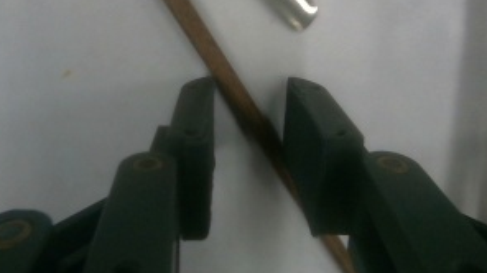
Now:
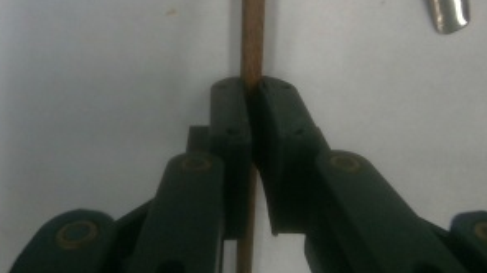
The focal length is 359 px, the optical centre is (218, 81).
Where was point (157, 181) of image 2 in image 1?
hidden
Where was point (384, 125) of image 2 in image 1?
hidden
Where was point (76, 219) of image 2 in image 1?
on the gripper
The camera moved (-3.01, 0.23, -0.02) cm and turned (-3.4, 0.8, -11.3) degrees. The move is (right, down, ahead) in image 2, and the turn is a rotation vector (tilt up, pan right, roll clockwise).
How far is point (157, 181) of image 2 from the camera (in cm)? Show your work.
In image 1: hidden, so can't triangulate
Depth by eye ≈ 12.0 cm
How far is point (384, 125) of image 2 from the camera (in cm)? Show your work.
In image 1: hidden, so can't triangulate
Depth by eye ≈ 11.5 cm
